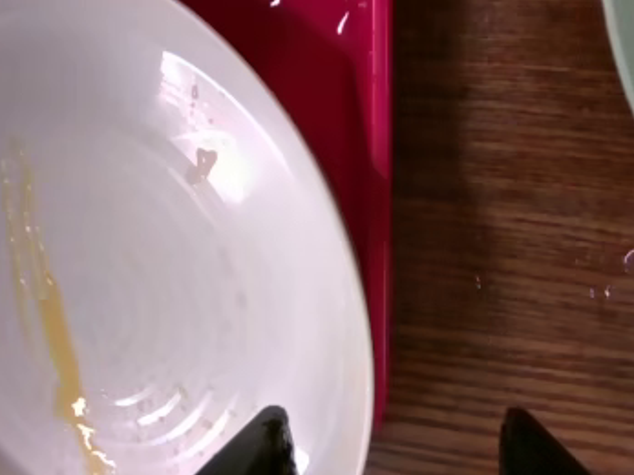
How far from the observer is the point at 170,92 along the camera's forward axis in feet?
0.489

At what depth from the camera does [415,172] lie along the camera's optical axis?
0.139 m

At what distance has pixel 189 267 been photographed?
0.171 metres

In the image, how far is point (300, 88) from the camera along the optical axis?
14.2 cm

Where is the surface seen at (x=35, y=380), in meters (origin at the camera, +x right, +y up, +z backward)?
(-0.090, -0.046, -0.207)

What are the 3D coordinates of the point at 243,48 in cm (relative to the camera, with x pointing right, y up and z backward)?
(-1.7, 4.6, -14.6)

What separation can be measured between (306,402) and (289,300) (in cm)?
2.8

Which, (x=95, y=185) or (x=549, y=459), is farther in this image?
(x=95, y=185)

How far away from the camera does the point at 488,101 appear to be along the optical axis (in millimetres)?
126

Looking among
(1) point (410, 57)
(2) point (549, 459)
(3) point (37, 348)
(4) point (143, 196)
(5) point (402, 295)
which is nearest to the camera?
(2) point (549, 459)

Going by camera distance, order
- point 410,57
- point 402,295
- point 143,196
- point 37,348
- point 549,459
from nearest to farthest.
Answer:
point 549,459 < point 410,57 < point 402,295 < point 143,196 < point 37,348

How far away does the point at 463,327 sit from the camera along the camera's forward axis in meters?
0.147

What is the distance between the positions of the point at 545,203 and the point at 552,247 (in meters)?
0.011

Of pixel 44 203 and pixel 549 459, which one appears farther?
pixel 44 203

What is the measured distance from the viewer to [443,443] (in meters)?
0.161

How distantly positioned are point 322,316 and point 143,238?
59 mm

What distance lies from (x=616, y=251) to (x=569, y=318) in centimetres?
2.0

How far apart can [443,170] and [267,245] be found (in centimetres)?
4.9

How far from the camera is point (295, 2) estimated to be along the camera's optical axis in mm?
136

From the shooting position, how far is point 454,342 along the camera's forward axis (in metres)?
0.150

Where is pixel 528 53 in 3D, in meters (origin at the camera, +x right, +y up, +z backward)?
(0.045, 0.039, -0.120)

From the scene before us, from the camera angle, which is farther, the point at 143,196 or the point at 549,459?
the point at 143,196

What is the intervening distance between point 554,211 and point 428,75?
0.042 meters
